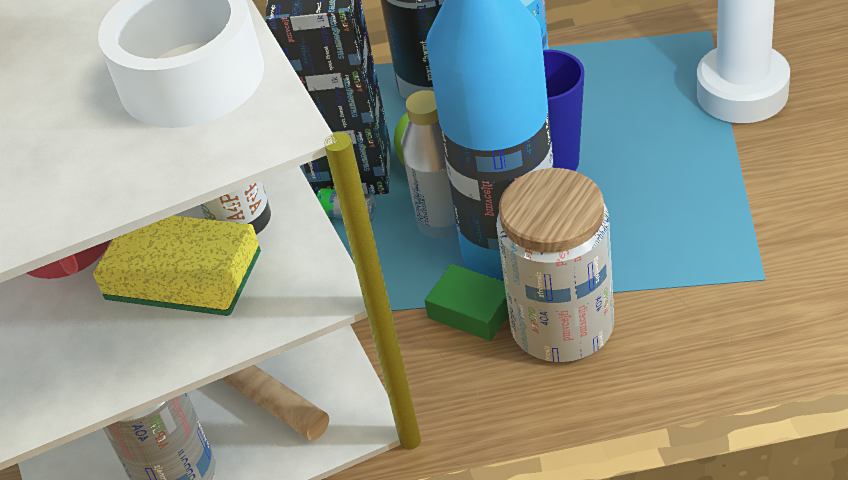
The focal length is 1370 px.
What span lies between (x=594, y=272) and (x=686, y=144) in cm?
27.5

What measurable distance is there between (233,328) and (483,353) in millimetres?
250

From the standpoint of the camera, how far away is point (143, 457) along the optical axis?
3.285 ft

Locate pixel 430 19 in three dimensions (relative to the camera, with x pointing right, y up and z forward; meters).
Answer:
(0.006, 0.204, 1.260)

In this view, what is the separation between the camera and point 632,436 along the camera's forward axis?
0.638 m

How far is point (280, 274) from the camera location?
3.256 feet

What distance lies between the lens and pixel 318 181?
49.64 inches

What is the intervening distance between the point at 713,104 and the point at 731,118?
0.021 metres

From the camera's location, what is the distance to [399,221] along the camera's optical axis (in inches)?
49.04

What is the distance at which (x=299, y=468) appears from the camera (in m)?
1.064

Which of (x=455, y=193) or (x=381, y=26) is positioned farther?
(x=381, y=26)

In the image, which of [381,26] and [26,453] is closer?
[26,453]

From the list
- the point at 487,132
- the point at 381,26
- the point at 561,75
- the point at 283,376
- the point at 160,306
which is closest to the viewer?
the point at 160,306

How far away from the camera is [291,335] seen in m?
0.951

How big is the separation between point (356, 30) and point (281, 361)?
0.936 feet

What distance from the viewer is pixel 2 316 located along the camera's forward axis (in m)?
1.001

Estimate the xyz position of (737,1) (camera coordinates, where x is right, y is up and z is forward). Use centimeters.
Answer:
(27.4, 20.8, 119.3)
